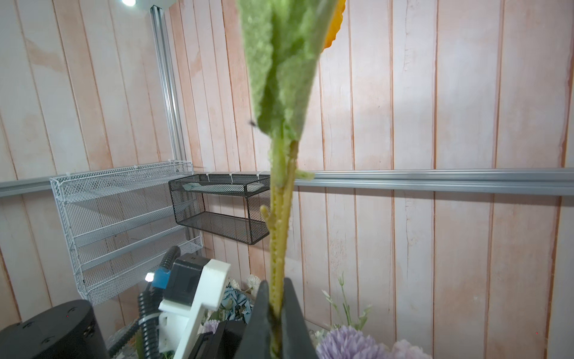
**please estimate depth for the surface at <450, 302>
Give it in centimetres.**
37.6 cm

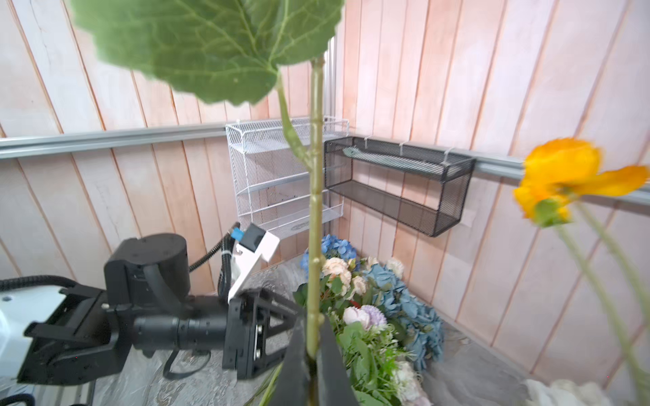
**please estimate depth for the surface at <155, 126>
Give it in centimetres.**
53.2 cm

